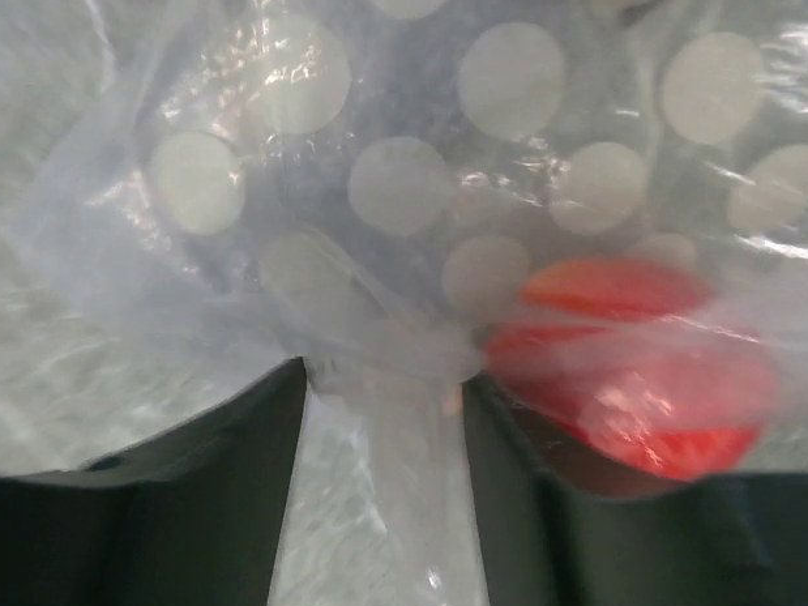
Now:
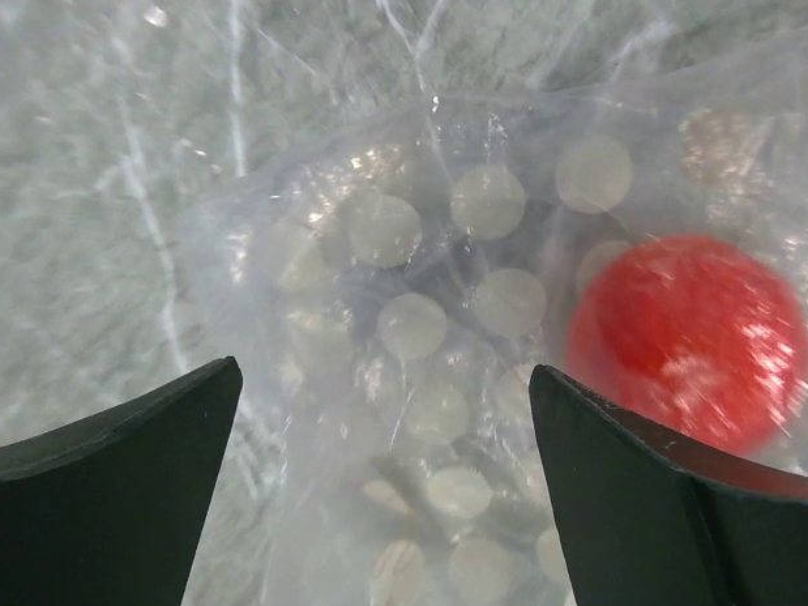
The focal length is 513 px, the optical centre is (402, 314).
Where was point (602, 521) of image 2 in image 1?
on the gripper
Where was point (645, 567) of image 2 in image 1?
on the gripper
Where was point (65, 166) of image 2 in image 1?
out of view
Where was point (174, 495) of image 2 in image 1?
on the gripper
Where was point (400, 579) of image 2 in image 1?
hidden
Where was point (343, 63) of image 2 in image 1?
out of view
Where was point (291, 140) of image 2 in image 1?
out of view
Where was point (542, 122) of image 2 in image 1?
out of view
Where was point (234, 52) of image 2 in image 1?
out of view
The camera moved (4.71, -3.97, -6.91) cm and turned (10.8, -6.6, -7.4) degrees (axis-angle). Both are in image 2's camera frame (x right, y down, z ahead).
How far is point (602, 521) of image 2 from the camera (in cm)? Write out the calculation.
Same point in image 1: it moves with the camera, so can't triangulate
Depth: about 9.7 cm
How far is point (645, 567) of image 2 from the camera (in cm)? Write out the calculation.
Same point in image 1: it moves with the camera, so can't triangulate
Depth: about 7.9 cm
